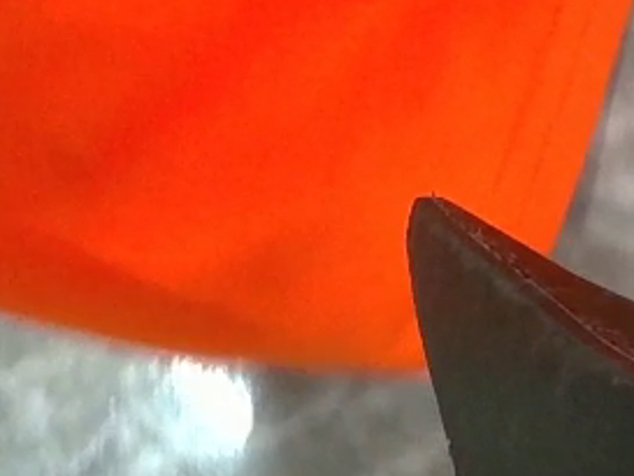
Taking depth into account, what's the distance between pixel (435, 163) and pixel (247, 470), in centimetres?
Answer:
8.0
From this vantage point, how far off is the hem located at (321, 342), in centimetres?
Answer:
20.1
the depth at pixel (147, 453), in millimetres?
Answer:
219
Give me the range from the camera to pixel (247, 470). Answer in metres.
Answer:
0.212
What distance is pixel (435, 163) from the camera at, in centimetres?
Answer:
20.2
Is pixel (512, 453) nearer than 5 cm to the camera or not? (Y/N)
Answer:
N
